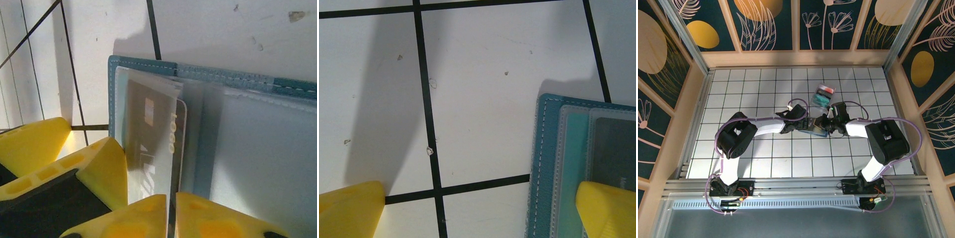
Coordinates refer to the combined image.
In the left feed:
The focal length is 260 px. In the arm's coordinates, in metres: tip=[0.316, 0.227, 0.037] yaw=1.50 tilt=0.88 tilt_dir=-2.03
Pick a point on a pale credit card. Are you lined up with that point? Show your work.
Pale credit card: at (152, 129)
Where the gripper would land if lowered vertically: (213, 186)
Offset right in the picture ≈ -0.027 m
Offset up in the picture ≈ 0.022 m
Picture right, in the arm's axes = (cos(yaw), sin(yaw)) = (cos(1.50), sin(1.50)) = (0.071, 0.997)
Picture up, in the arm's axes = (-sin(yaw), cos(yaw)) = (-0.997, 0.071)
Move = offset right × picture right + offset up × picture up = -0.027 × (0.071, 0.997) + 0.022 × (-0.997, 0.071) = (-0.024, -0.025) m
New position = tip + move = (0.316, 0.227) + (-0.024, -0.025) = (0.292, 0.202) m
Distance to move = √((-0.024)² + (-0.025)²) = 0.035 m
Lined up (within 0.02 m)? 0.035 ≥ 0.02, so no
